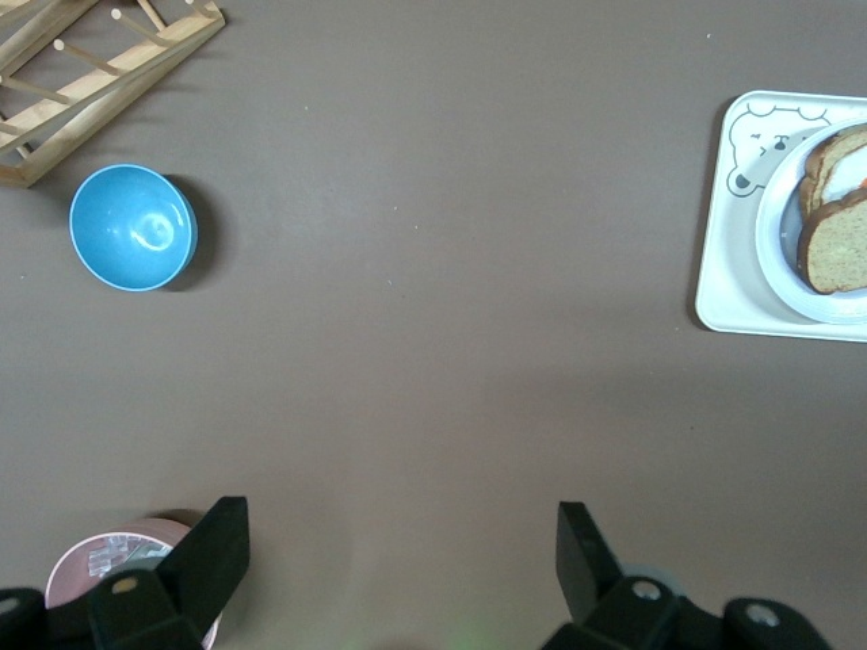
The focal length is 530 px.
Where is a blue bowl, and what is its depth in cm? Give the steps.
Location: (133, 230)
Endpoints: (89, 269), (174, 185)
Size in the image = sqrt((174 - 89)^2 + (269 - 185)^2) = 120 px
Real size: about 13.5 cm
Depth = focal length * real size / size in the image = 530 * 13.5 / 120 = 59.6 cm
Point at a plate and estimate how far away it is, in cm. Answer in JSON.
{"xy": [778, 220], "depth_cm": 59.4}
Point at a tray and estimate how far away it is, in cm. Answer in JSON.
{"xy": [766, 122], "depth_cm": 58.0}
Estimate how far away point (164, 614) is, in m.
0.093
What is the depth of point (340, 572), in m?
0.681
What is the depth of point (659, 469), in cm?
64.8
